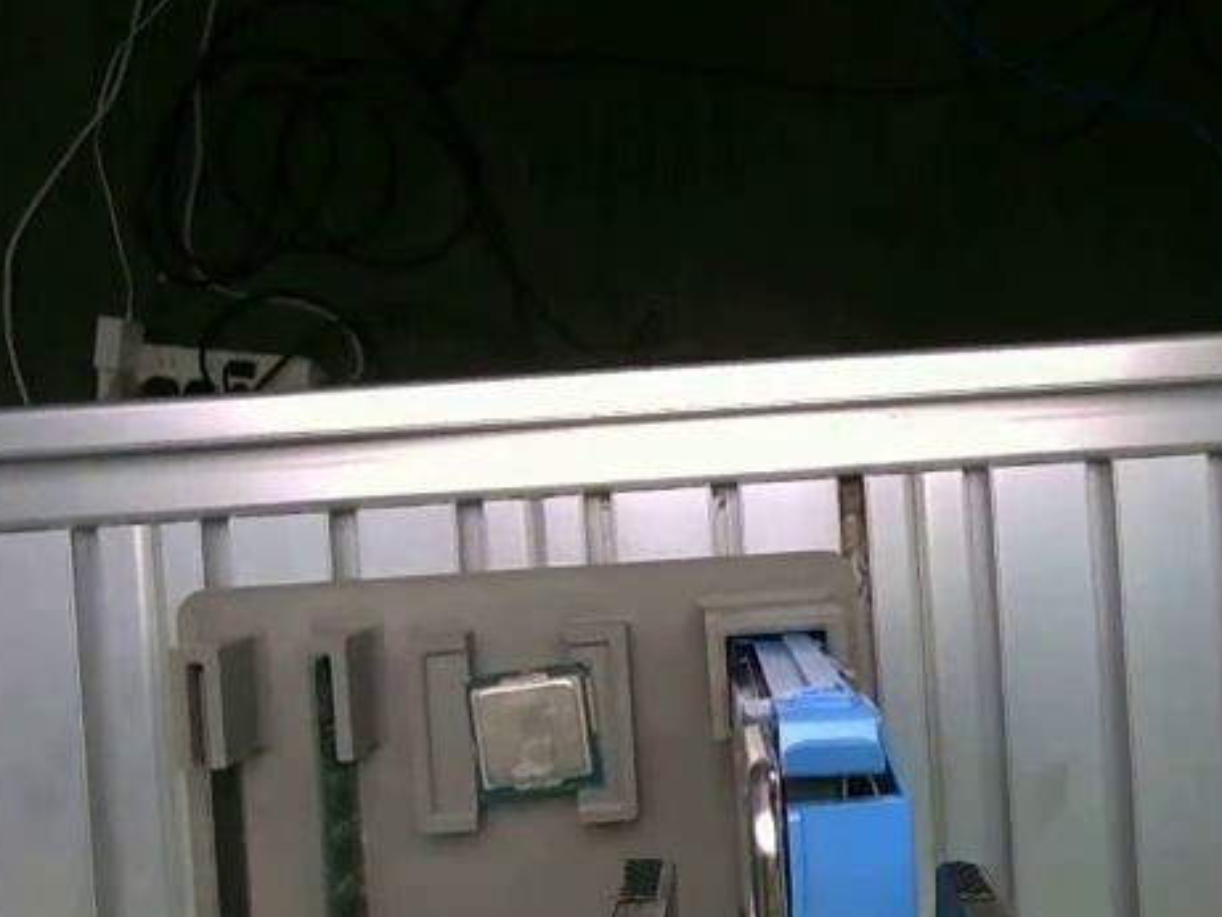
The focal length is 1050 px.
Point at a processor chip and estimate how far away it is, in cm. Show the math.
Position in the image: (528, 714)
Opposite edges: (528, 673), (538, 789)
Span in pixels = sqrt((538 - 528)**2 + (789 - 673)**2) = 116 px
Actual span ~ 3.5 cm
Depth = focal length * actual span / span in pixels = 1050 * 3.5 / 116 = 31.7 cm
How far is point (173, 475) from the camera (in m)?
0.326
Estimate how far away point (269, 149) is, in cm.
116.1
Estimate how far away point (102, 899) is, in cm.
32.4
